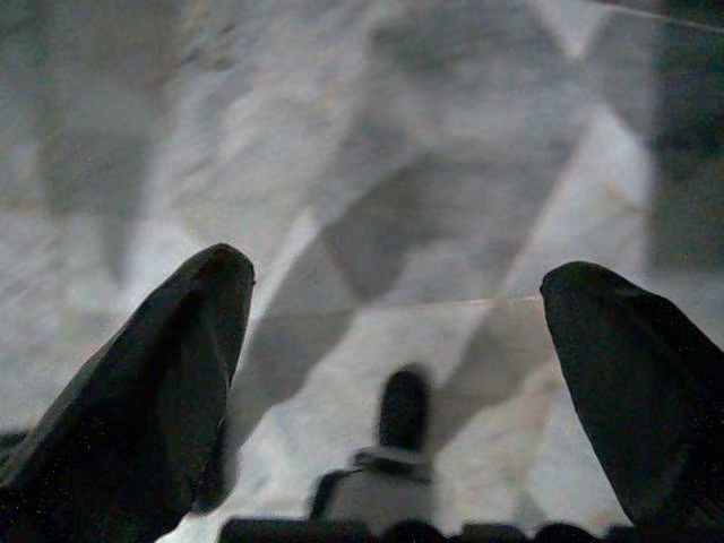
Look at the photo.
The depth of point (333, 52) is 0.651 m.
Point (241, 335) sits 0.098 m from the camera.
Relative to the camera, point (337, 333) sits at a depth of 0.619 m.
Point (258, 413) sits 0.621 m from the camera.
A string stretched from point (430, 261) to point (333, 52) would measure 0.328 m.
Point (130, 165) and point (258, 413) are 0.419 m apart.
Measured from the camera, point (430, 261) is 0.614 m away.
